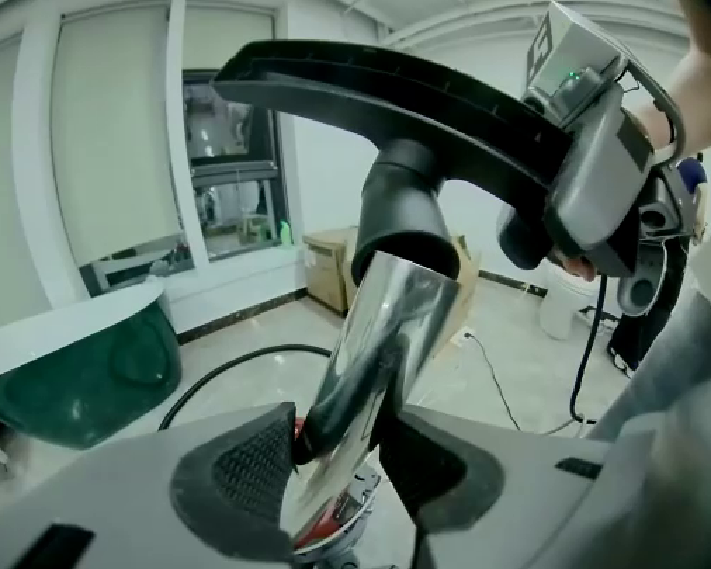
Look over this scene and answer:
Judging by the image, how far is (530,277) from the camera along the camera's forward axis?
1.790m

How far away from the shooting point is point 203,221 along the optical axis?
132.4 centimetres

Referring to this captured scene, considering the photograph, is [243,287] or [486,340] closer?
[486,340]

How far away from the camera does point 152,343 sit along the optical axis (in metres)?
0.724

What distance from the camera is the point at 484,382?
92.8cm

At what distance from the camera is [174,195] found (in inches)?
41.33

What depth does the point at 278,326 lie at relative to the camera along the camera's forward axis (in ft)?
4.629

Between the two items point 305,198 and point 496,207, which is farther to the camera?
point 496,207

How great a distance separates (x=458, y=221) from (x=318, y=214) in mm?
1510

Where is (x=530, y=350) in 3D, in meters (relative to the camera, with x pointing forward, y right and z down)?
(1.099, 1.103, 0.391)

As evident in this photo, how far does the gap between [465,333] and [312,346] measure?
3.234ft

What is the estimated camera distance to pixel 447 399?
33.99 inches

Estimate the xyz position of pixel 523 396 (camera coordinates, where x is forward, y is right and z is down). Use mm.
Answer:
(815, 832, 528)

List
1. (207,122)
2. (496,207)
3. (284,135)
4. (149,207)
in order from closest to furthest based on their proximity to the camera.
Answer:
(149,207), (207,122), (284,135), (496,207)

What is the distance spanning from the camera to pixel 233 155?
53.02 inches

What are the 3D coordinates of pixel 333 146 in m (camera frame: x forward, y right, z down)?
(1.621, -0.165, -1.164)

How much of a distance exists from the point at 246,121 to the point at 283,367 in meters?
1.824

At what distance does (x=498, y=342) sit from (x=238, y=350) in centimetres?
164.6

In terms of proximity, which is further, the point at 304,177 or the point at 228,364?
the point at 304,177

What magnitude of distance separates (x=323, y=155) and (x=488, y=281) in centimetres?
196.3

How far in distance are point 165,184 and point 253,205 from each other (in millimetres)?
695

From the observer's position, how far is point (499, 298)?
5.569 feet

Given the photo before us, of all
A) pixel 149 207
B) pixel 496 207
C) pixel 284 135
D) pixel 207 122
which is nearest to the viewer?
pixel 149 207
